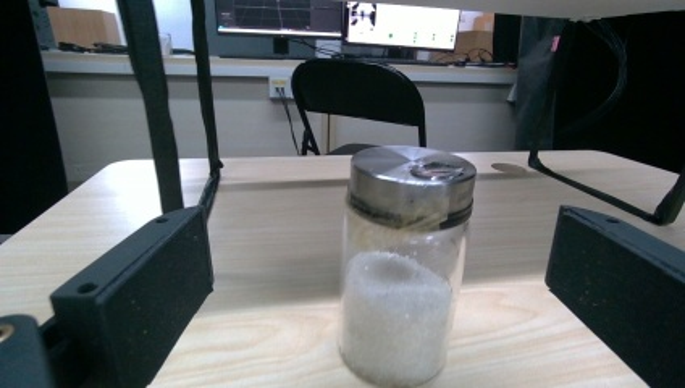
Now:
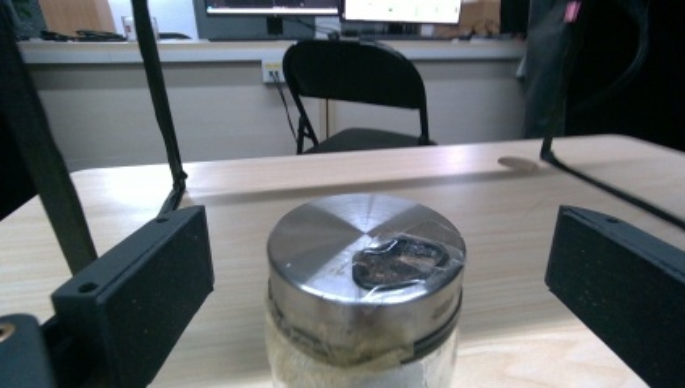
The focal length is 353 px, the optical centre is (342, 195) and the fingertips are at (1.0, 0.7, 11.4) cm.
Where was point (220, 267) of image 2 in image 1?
[263, 232]
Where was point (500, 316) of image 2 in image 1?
[494, 269]
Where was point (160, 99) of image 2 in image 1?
[206, 94]
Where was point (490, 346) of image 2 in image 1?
[487, 288]
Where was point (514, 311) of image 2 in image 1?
[506, 267]
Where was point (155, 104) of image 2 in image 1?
[201, 98]
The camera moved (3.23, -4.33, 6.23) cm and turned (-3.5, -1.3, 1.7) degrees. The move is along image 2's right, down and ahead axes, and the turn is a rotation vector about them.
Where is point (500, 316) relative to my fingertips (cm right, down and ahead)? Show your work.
Same point in image 1: (494, 269)
Lens distortion: small
Corrected for the turn = (494, 269) rotated by (3.5, 1.3, -1.7) degrees = (504, 243)
Parallax in y = 243 − 316 = -73 px
Pixels from centre = 243 − 195 = 48 px
Depth = (focal length × move down − pixels from centre × move ahead) ÷ parallax = (353 × (-4.33) − 48 × 6.23) ÷ (-73) = (-1528.49 − 299.04) ÷ (-73) = -1827.53 ÷ (-73) = 25.0 cm
Right of the camera = (x − centre x) × depth ÷ focal length = (500 − 342) × 25.0 ÷ 353 = 11.2 cm
Down from the camera = (y − centre y) × depth ÷ focal length = (316 − 195) × 25.0 ÷ 353 = 8.6 cm
Offset = (right, down, depth) − fingertips = (11.2, 8.6, 25.0) − (1.0, 0.7, 11.4) = (10.2, 7.9, 13.6) cm
Is that point where the fingertips would close? no
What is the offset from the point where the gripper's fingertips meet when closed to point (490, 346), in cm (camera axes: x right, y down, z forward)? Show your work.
Same point in image 1: (487, 288)
Lens distortion: small
Corrected for the turn = (487, 288) rotated by (3.5, 1.3, -1.7) degrees = (497, 262)
Parallax in y = 262 − 346 = -84 px
Pixels from centre = 262 − 195 = 67 px
Depth = (focal length × move down − pixels from centre × move ahead) ÷ parallax = (353 × (-4.33) − 67 × 6.23) ÷ (-84) = (-1528.49 − 417.41) ÷ (-84) = -1945.9 ÷ (-84) = 23.2 cm
Right of the camera ≈ 9.8 cm
Down from the camera ≈ 10.1 cm
Offset = (right, down, depth) − fingertips = (9.8, 10.1, 23.2) − (1.0, 0.7, 11.4) = (8.8, 9.4, 11.8) cm
Is that point where the fingertips would close? no
